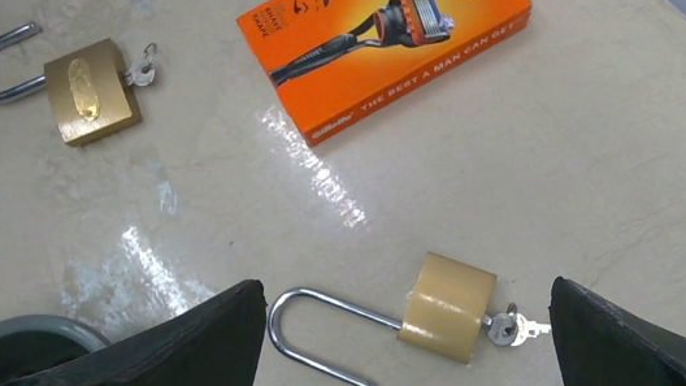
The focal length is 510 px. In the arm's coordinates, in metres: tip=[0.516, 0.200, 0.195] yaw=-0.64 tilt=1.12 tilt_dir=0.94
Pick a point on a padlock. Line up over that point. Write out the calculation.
Padlock: at (87, 83)
Where the gripper would land: (418, 324)
Gap right in the image ≈ -0.226 m
Gap up in the image ≈ 0.163 m
Image right, in the arm's axes = (cos(yaw), sin(yaw)) = (cos(-0.64), sin(-0.64)) = (0.802, -0.597)
Image up, in the arm's axes = (-sin(yaw), cos(yaw)) = (0.597, 0.802)
Move = gap right × image right + gap up × image up = -0.226 × (0.802, -0.597) + 0.163 × (0.597, 0.802) = (-0.084, 0.266) m
New position = tip + move = (0.516, 0.200) + (-0.084, 0.266) = (0.432, 0.466) m
Distance to move = √((-0.084)² + 0.266²) = 0.279 m
Lined up before moving (within 0.02 m)? 0.279 ≥ 0.02, so no
